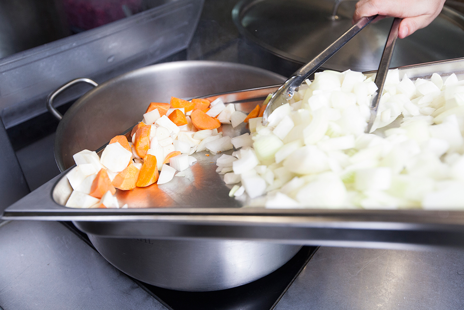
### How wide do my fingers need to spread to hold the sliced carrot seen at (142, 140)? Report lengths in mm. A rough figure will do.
A gripper closing on the sliced carrot seen at (142, 140) needs an opening of about 20 millimeters.

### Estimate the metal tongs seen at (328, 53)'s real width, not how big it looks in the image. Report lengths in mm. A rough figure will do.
The physical width of the metal tongs seen at (328, 53) comes out to 126 millimeters.

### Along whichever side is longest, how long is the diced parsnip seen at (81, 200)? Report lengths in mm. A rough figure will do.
Tip to tip, the diced parsnip seen at (81, 200) measures about 35 millimeters.

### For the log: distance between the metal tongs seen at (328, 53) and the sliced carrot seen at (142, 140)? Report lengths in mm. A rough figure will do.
Measured in 3D, the distance from the metal tongs seen at (328, 53) to the sliced carrot seen at (142, 140) is 281 millimeters.

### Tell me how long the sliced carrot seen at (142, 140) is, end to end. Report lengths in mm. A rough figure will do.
Judging from the image, the sliced carrot seen at (142, 140) is about 43 millimeters long.

